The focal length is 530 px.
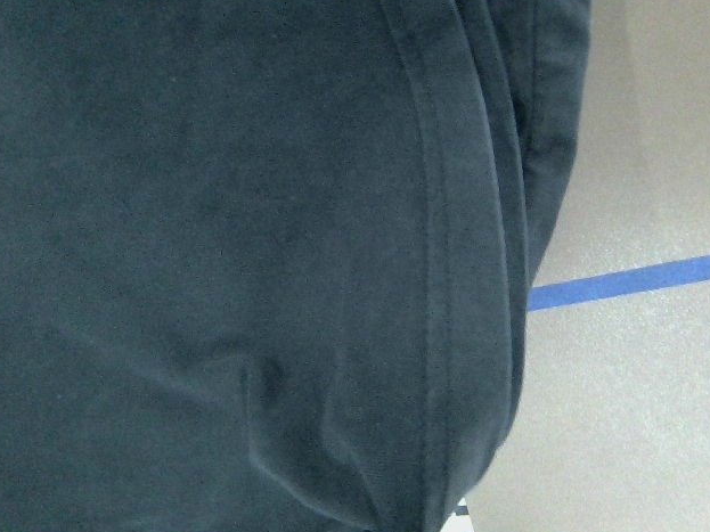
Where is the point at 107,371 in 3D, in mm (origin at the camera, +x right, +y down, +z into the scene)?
(-101, 43, 215)

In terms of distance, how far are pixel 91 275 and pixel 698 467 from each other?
26.4 centimetres

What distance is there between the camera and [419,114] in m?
0.161

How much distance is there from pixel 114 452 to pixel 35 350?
54mm

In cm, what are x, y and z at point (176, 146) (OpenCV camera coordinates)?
(-6.4, -4.3, 18.7)

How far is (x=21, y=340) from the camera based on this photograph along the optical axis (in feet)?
0.708

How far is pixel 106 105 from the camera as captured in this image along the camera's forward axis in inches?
7.39

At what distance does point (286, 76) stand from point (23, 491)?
0.212 m

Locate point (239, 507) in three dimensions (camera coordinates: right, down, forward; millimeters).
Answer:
(-47, 99, 216)

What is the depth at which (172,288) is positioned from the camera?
0.200 metres

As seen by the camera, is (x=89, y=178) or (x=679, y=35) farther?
(x=89, y=178)

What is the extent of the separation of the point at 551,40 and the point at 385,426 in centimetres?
12.9

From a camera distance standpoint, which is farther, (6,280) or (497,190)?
(6,280)

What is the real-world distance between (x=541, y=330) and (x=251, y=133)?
134 mm

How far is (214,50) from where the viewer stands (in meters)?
0.177

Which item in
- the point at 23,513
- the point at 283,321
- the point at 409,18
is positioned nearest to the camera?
the point at 409,18

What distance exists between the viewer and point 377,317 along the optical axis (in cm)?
16.9

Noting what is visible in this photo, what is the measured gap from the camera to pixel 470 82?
157mm

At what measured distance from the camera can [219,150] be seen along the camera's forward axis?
0.186 m

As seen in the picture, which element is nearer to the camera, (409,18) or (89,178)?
(409,18)

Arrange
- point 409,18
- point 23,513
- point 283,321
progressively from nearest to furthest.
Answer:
point 409,18 → point 283,321 → point 23,513

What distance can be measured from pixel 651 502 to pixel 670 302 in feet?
0.331

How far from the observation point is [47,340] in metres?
0.215
